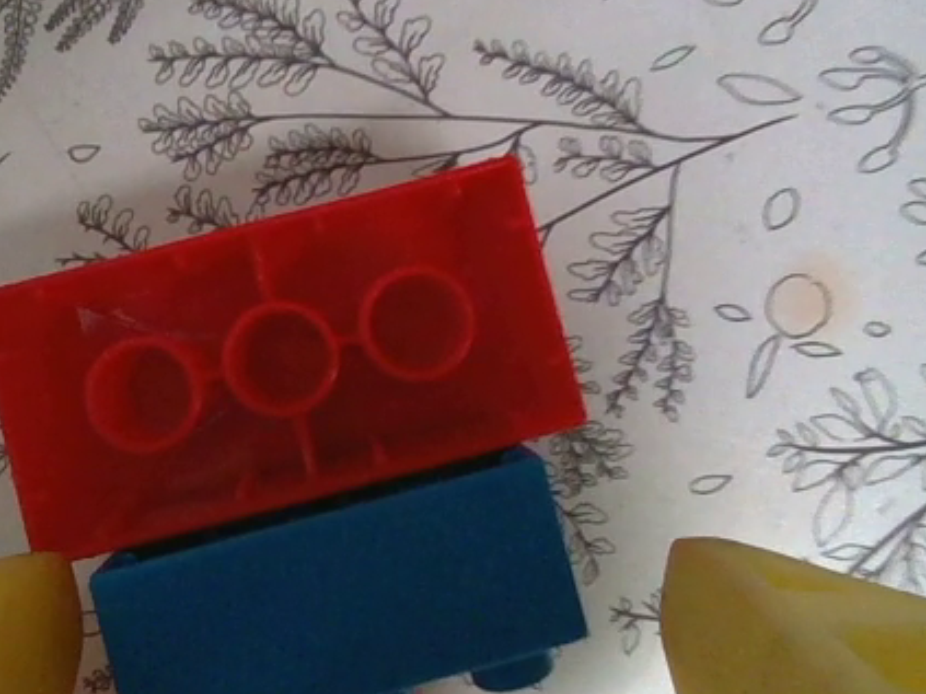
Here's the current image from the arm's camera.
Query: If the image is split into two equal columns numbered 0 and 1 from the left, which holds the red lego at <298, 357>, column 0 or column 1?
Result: column 0
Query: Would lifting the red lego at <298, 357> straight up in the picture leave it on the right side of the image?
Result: no
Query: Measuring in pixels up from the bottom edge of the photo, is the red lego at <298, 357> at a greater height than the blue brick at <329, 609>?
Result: yes
